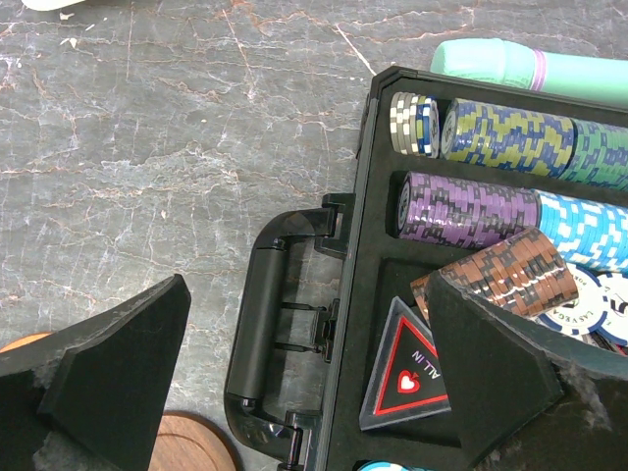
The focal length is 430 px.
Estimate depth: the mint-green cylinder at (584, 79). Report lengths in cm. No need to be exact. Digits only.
29

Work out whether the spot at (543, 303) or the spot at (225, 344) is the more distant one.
spot at (225, 344)

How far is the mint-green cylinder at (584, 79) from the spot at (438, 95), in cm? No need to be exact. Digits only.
11

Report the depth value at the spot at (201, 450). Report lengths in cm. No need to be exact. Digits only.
25

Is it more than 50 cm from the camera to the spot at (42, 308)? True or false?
False.

